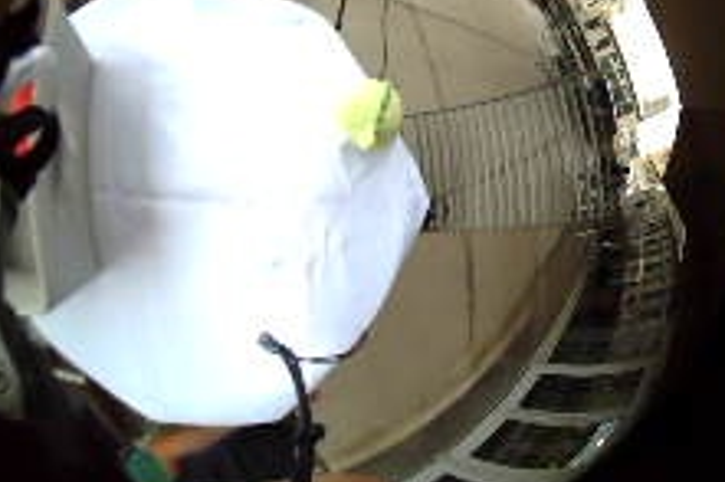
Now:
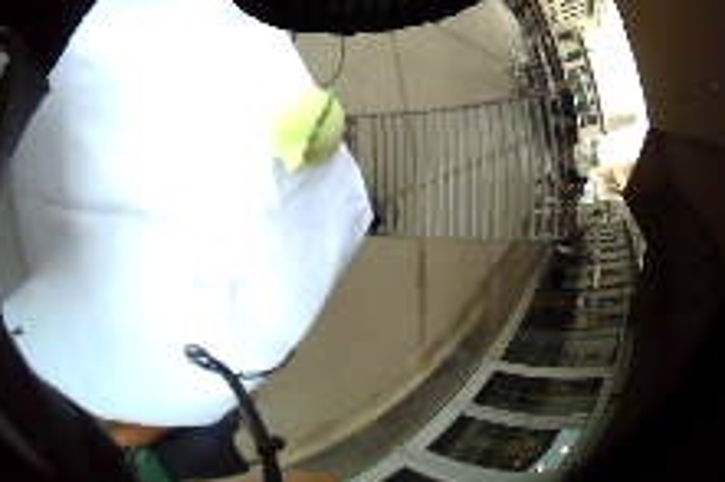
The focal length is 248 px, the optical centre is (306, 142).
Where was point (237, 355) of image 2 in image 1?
[309, 340]
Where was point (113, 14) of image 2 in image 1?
[189, 34]
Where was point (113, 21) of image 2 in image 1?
[190, 40]
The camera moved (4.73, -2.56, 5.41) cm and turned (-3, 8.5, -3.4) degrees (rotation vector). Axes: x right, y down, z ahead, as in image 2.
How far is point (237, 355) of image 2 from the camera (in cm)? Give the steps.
Same point in image 1: (309, 340)
Lens distortion: too large to triangulate
Estimated depth ≈ 30.6 cm
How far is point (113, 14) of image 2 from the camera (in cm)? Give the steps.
Same point in image 1: (189, 34)
Lens distortion: too large to triangulate
Estimated depth ≈ 27.9 cm
